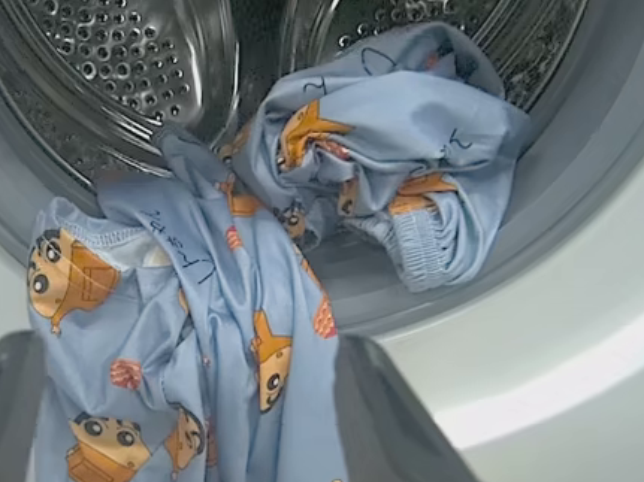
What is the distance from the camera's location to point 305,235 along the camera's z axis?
1.298 feet

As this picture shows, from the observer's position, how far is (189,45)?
653 millimetres

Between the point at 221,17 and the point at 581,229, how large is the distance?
407mm

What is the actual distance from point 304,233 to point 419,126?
0.295 ft

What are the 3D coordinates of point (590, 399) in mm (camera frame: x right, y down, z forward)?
(136, 82, 397)

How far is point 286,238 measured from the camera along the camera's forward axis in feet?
1.234

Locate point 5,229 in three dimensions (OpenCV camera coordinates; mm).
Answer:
(-154, -6, 339)

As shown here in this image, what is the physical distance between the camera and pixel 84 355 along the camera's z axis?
335 mm

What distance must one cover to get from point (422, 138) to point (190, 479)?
0.195 metres

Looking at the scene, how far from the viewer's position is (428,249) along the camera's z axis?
13.49 inches

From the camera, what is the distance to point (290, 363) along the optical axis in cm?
36.3

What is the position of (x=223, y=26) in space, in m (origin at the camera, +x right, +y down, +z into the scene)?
(-0.090, -0.192, 0.659)

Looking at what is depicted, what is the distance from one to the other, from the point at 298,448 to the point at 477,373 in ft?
0.359

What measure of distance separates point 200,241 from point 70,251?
0.074m

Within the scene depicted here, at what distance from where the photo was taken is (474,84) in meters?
0.372

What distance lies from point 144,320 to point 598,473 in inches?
10.82

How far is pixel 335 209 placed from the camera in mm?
389

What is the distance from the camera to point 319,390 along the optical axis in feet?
1.207
